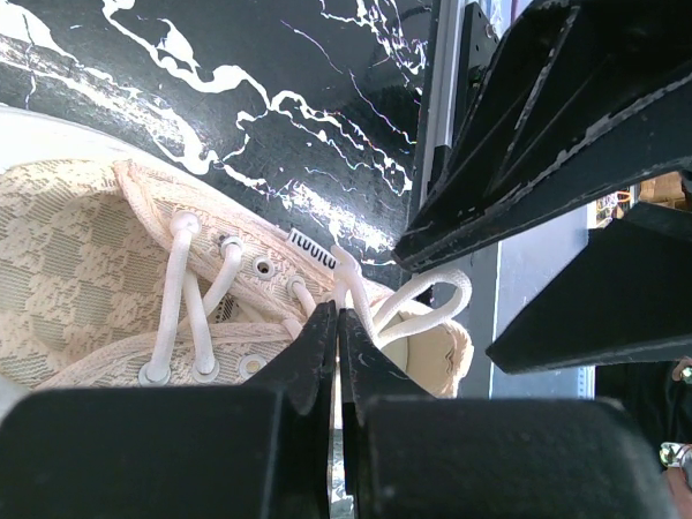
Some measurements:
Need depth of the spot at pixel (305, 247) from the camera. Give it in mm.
177 millimetres
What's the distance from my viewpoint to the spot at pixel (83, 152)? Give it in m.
0.128 metres
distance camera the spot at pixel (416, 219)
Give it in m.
0.137 metres
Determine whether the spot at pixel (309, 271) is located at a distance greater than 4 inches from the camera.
Yes
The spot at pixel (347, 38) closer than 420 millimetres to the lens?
Yes
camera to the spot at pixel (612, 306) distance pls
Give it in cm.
13.9 centimetres
